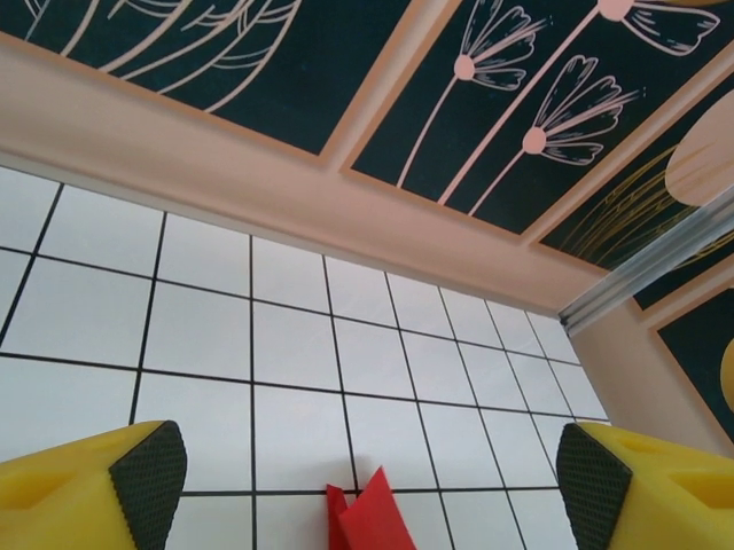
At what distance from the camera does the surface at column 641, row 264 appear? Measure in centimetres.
about 80.2 centimetres

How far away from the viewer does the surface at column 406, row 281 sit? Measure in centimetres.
about 66.8 centimetres

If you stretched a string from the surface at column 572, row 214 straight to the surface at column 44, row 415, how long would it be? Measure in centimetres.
about 68.8 centimetres

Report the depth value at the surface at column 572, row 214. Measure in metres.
about 0.689 metres

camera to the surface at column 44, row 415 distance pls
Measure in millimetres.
about 328 millimetres

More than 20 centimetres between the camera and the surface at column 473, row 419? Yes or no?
yes

